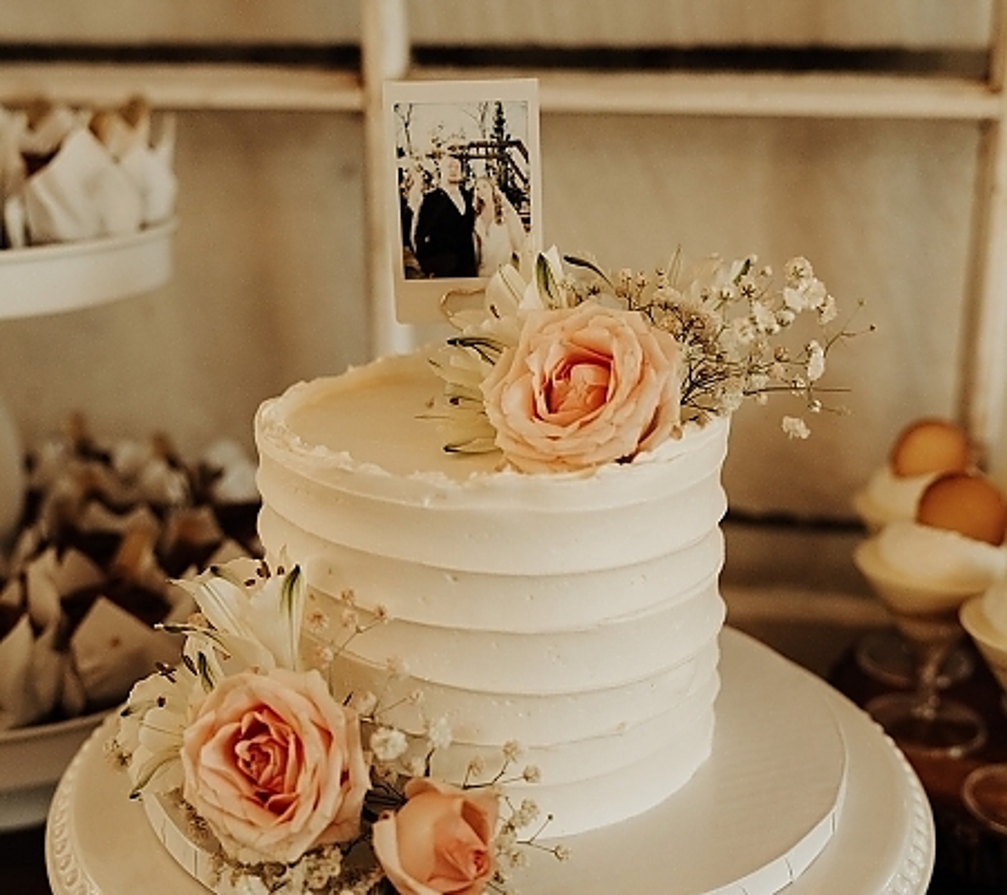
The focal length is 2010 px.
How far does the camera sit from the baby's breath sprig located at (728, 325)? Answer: Maybe 68.6 cm.
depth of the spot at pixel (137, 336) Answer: 107.7 cm, roughly.
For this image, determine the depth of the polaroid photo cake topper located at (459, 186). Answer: Roughly 72.2 cm from the viewpoint.
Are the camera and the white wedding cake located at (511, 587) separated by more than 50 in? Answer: no
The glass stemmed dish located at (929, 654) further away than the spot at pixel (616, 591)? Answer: yes
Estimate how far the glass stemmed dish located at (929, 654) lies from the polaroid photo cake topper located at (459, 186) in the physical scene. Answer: 31.5 cm or so.
